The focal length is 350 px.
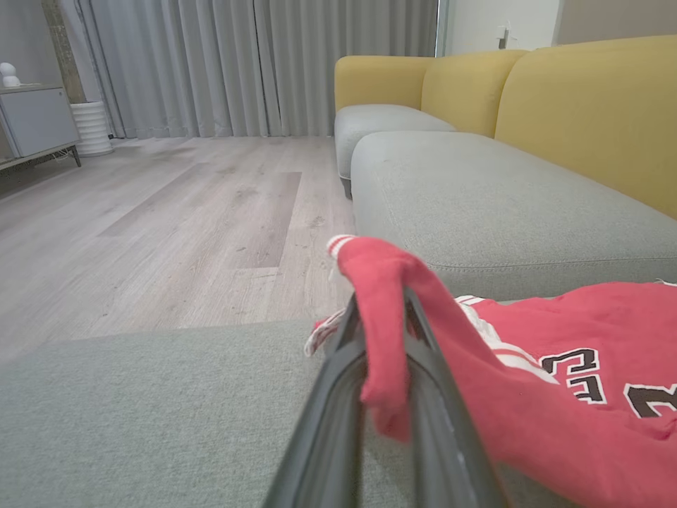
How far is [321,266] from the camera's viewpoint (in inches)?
44.81

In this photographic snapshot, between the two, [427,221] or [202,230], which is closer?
[427,221]

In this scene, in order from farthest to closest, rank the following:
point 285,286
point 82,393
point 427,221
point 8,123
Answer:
1. point 8,123
2. point 285,286
3. point 427,221
4. point 82,393

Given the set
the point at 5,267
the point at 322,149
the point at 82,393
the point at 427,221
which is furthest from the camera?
the point at 322,149

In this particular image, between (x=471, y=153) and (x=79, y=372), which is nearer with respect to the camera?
(x=79, y=372)

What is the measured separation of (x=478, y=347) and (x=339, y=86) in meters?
2.706

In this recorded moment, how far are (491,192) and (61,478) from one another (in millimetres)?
650

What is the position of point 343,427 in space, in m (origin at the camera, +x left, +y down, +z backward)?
(-0.001, 0.032, -0.062)

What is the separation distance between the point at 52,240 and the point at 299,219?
2.998ft

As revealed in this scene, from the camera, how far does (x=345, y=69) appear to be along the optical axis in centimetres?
246.1

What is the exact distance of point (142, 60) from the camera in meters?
3.064

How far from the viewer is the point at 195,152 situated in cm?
277.3

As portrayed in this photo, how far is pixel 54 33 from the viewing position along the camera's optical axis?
2.428 meters

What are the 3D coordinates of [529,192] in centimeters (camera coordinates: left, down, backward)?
(-35.8, -11.7, -61.1)

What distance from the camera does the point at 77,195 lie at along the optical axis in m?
1.878

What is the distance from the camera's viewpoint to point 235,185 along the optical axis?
1.952 meters

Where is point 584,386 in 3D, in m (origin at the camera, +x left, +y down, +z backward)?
(-0.154, 0.083, -0.193)

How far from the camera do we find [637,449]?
13.3cm

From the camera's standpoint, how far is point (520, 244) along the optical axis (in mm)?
474

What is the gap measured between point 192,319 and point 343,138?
3.656 feet

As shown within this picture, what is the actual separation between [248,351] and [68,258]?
1277mm

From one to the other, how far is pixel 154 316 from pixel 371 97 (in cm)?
213.3

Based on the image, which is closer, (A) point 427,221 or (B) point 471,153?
(A) point 427,221
